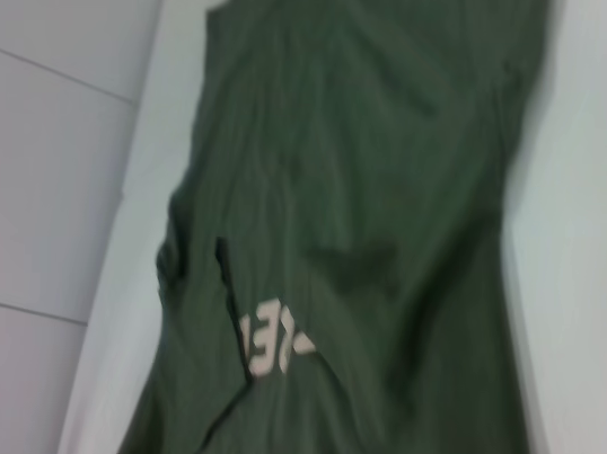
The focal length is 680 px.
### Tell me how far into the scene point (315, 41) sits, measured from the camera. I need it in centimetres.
~57.8 centimetres

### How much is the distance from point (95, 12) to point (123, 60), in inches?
~3.6 inches

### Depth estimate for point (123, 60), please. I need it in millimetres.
~1219 millimetres

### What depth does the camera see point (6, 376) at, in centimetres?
~98.4 centimetres

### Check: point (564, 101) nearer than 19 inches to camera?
Yes

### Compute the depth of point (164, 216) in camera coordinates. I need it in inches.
~33.0 inches

